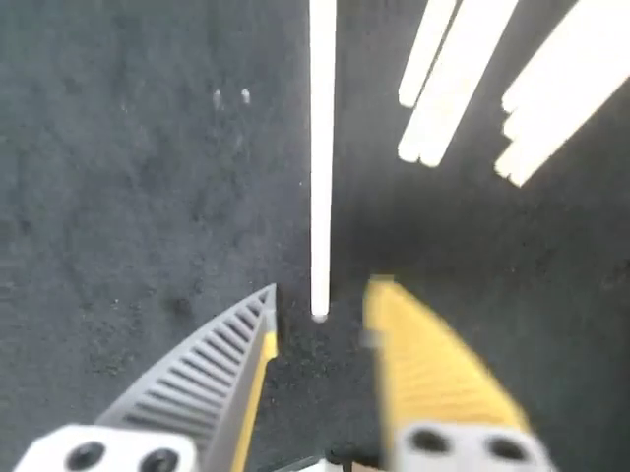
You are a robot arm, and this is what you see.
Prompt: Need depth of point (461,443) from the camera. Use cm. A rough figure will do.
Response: About 7 cm.

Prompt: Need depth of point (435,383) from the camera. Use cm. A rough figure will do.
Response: About 9 cm.

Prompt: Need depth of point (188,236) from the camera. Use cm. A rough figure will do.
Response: About 15 cm.

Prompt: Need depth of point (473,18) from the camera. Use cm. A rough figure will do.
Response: About 12 cm.

